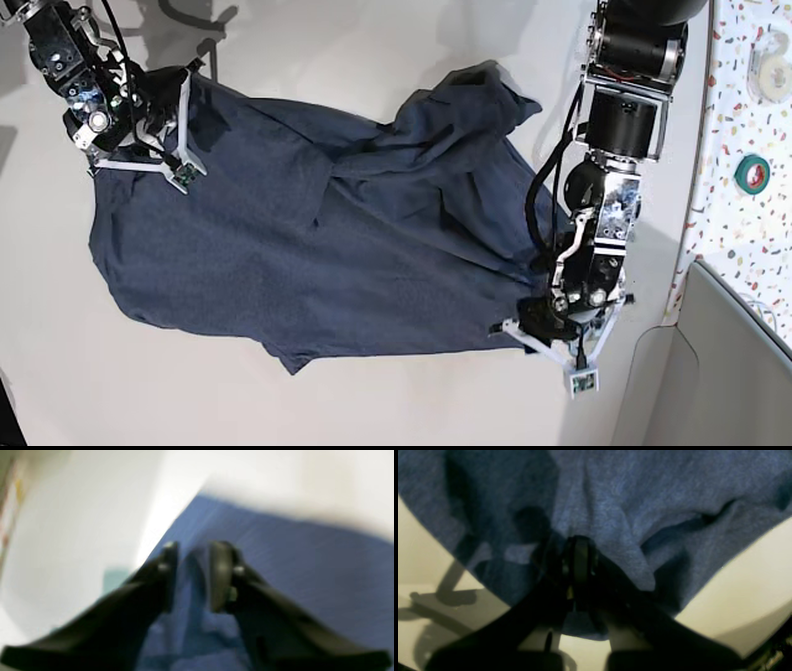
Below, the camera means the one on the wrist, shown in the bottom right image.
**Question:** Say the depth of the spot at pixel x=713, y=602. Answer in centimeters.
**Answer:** 18.4 centimeters

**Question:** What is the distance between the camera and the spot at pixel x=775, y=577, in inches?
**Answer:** 7.4 inches

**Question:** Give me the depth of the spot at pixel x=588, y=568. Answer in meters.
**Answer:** 0.091 meters

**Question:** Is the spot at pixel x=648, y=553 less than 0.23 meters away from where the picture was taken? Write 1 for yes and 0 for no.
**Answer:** 1

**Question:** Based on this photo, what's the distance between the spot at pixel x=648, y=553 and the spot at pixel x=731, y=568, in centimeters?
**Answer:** 10.0 centimeters

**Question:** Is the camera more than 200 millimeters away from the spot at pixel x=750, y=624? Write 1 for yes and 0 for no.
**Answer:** 1

